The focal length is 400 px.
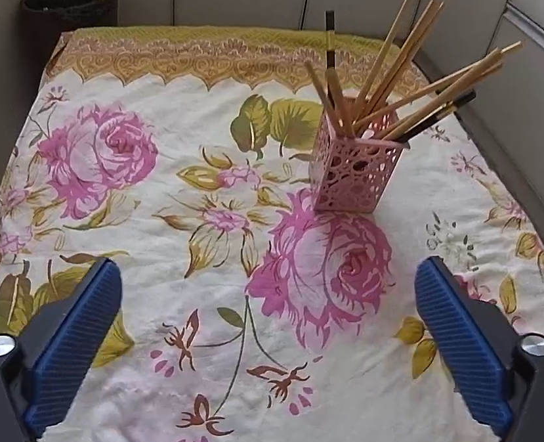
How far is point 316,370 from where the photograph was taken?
1.041ft

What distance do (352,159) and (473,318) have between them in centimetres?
29.7

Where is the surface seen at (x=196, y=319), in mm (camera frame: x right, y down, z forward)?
(-63, 84, 333)

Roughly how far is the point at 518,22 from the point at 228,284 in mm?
938

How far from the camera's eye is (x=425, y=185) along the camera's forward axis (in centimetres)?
47.1

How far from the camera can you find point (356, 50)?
64.8 cm

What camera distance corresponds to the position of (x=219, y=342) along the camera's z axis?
1.056ft

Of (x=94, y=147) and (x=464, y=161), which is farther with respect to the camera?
(x=464, y=161)

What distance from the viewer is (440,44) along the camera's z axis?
1113mm

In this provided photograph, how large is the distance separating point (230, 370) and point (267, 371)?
30 millimetres

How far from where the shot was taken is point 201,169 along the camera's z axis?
0.441 m

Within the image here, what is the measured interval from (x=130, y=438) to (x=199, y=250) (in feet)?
0.608

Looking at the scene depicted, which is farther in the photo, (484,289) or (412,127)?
(484,289)

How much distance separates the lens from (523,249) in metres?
0.418

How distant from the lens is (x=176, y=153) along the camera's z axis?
0.448 m

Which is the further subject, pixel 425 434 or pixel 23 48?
pixel 23 48

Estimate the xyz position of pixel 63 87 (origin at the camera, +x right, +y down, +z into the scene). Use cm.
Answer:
(-29.0, -17.5, 48.5)

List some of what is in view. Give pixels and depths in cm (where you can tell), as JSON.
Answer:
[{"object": "dark waste bin", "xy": [71, 8]}, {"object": "pink perforated holder", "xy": [356, 169], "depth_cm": 38.5}, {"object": "floral cloth", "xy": [140, 383], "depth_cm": 28.6}]
